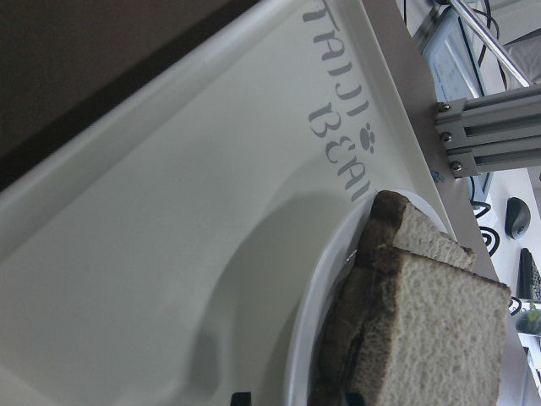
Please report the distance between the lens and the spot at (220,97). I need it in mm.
Maybe 175 mm.

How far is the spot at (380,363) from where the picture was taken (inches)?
Estimated at 6.7 in.

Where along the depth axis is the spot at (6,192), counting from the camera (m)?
Roughly 0.107 m from the viewpoint.

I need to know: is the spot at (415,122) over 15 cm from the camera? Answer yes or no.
yes

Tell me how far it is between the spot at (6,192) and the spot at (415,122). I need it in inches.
Roughly 11.5 in.

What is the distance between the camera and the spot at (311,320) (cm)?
I'd estimate 17.9 cm.

